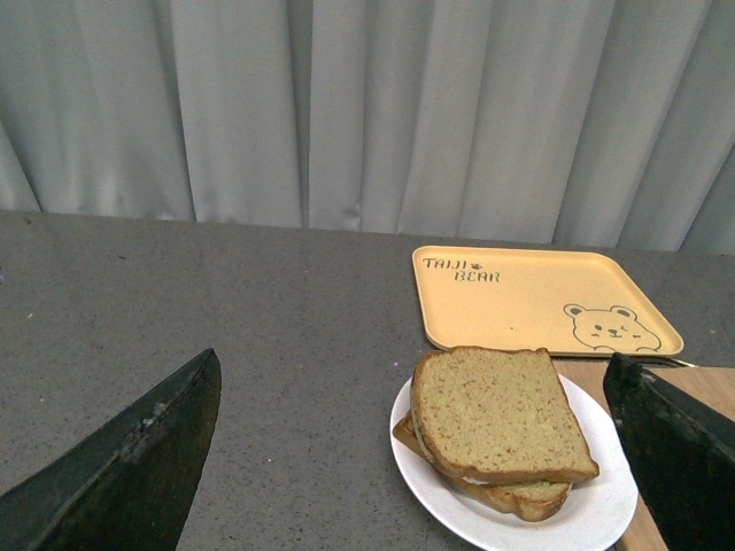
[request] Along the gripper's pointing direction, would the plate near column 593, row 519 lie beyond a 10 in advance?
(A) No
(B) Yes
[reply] A
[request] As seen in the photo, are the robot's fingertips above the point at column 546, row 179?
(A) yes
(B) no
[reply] B
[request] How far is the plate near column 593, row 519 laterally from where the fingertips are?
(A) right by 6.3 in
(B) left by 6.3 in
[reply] A
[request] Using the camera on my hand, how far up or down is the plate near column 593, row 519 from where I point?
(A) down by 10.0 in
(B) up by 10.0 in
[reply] A
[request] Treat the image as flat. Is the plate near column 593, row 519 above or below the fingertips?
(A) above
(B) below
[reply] B
